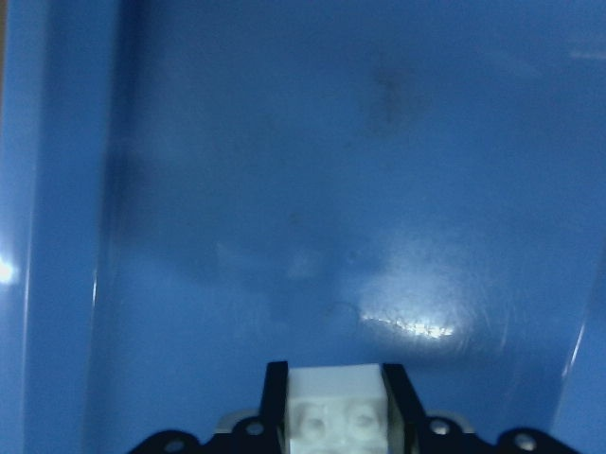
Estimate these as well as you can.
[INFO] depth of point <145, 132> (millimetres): 183
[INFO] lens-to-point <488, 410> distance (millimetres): 209
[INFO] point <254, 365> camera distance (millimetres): 203
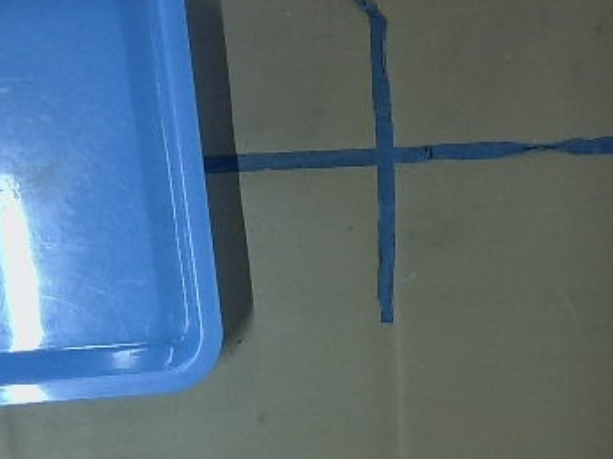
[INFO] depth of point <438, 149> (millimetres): 479
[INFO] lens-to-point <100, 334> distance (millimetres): 507
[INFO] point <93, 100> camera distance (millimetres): 486
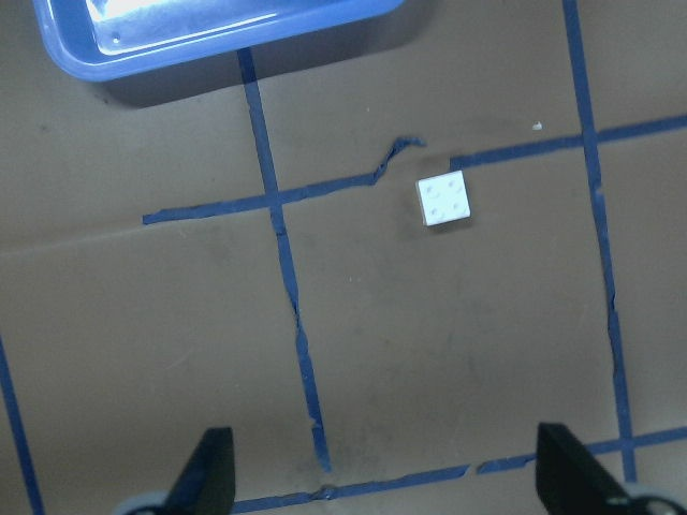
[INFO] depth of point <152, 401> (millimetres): 393
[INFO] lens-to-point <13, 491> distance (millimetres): 402
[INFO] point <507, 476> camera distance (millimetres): 394
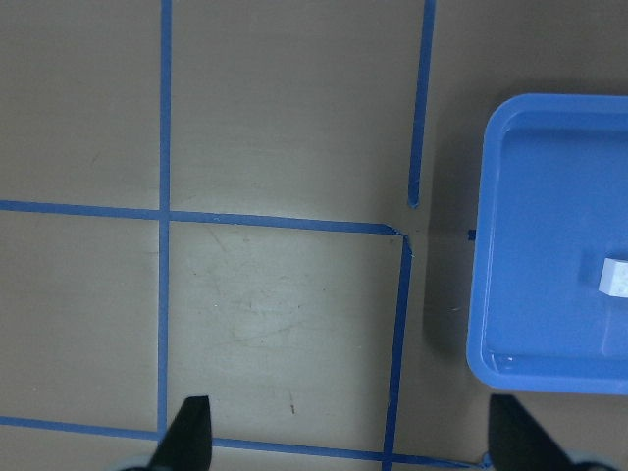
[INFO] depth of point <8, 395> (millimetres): 492
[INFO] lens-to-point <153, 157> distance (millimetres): 443
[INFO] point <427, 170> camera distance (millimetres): 428
